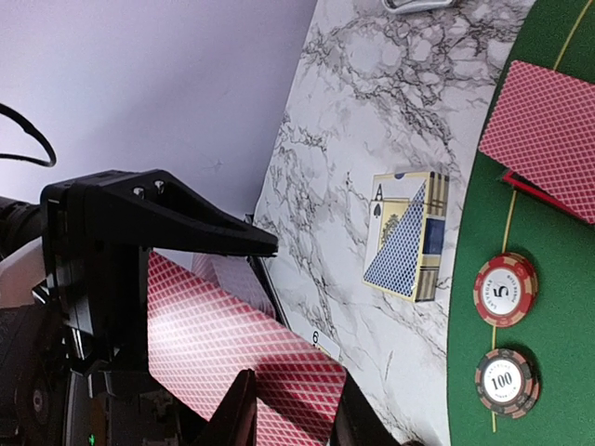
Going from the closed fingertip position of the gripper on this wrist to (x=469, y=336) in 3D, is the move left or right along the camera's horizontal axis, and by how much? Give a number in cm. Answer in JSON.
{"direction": "right", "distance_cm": 11.4}

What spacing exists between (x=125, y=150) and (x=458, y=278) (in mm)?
552

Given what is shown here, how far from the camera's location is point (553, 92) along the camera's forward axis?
0.397 feet

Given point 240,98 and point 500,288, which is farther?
point 240,98

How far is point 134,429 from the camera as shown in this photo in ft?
7.914

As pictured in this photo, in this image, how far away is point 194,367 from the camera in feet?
0.349

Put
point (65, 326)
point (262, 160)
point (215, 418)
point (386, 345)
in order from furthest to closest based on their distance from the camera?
point (262, 160), point (386, 345), point (65, 326), point (215, 418)

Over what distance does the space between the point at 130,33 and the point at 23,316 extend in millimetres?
502

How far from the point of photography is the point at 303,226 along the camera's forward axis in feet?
1.366

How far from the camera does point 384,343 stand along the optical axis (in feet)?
0.822

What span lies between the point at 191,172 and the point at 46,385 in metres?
0.543

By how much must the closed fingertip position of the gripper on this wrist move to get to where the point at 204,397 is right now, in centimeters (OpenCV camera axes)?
(-3.3, 1.5, 1.2)

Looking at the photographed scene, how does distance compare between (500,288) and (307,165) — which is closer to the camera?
(500,288)

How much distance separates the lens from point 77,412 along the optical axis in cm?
324.4

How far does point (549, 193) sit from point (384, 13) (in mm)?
262

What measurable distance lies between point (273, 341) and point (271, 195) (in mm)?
459

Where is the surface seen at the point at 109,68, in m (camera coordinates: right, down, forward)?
(-0.299, -0.252, 0.432)

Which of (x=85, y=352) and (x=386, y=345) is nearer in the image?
(x=85, y=352)

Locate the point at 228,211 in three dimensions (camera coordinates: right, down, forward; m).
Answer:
(-0.128, -0.019, 0.660)

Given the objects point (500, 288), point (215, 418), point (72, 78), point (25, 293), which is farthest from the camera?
point (72, 78)

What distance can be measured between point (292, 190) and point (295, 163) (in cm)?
4.1

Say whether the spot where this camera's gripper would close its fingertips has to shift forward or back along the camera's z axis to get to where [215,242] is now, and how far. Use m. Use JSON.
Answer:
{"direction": "forward", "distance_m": 0.030}

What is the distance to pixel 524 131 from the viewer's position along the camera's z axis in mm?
141

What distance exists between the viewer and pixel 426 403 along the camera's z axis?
0.195 m

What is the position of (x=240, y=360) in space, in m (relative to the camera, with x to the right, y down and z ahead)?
(-0.016, 0.045, 0.096)

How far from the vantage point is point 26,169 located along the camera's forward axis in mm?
463

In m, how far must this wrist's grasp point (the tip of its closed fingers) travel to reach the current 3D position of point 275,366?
0.010
